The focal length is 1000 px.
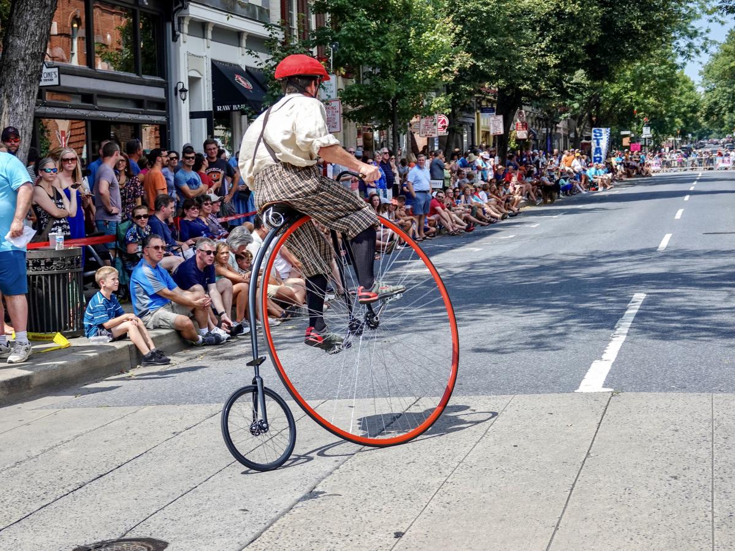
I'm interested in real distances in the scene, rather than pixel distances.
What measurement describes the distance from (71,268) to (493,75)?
30.0 m

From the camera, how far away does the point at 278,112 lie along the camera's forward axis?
207 inches

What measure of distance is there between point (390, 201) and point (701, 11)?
37197 millimetres

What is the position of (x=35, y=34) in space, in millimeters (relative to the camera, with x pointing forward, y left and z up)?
(10892, 3599, 2621)

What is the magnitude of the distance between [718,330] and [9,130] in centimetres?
729

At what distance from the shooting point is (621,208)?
31607 millimetres

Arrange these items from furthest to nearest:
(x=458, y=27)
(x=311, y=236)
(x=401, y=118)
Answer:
(x=458, y=27) > (x=401, y=118) > (x=311, y=236)

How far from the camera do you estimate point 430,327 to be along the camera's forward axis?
8.20m

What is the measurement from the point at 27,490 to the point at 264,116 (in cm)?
230

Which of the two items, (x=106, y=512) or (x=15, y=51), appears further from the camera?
(x=15, y=51)

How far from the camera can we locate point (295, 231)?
549cm

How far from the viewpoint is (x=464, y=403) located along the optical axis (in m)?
6.46

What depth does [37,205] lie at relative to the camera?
455 inches

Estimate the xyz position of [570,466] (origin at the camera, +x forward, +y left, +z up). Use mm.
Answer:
(4867, -984, -925)

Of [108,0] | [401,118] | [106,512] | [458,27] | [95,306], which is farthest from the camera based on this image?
[458,27]

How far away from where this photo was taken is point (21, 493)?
512 centimetres

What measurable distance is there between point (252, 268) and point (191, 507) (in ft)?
3.94

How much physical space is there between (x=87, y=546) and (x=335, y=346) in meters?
1.96

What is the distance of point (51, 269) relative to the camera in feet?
32.8

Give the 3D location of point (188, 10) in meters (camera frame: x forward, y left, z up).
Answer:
(25.39, 4.53, 6.70)

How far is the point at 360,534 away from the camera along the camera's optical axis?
4.11 meters

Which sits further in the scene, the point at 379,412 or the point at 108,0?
the point at 108,0

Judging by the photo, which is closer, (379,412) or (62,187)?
(379,412)
